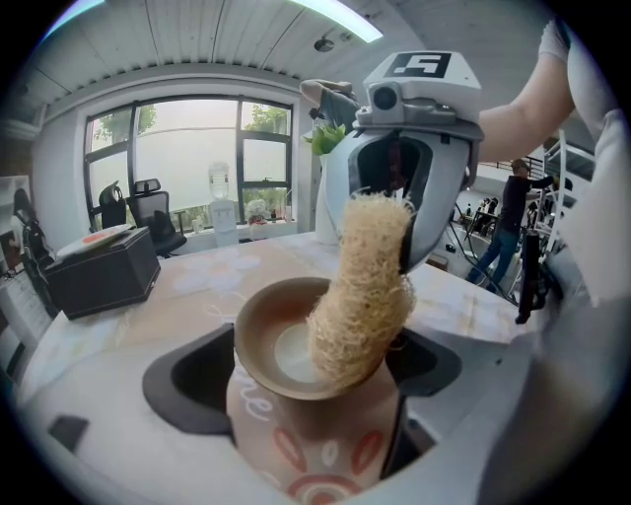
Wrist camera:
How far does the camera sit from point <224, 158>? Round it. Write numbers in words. one hundred ninety-two centimetres
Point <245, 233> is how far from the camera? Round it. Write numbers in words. two hundred fourteen centimetres
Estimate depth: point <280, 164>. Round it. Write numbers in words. two hundred forty-three centimetres
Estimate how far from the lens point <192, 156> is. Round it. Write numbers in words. one hundred sixty-six centimetres
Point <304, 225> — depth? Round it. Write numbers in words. two hundred sixty-two centimetres
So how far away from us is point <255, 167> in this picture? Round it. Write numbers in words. two hundred twenty-one centimetres
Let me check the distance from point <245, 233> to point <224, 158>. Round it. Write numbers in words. one hundred twenty-eight centimetres
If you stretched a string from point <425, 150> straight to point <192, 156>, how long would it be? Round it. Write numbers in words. two hundred eighty-four centimetres
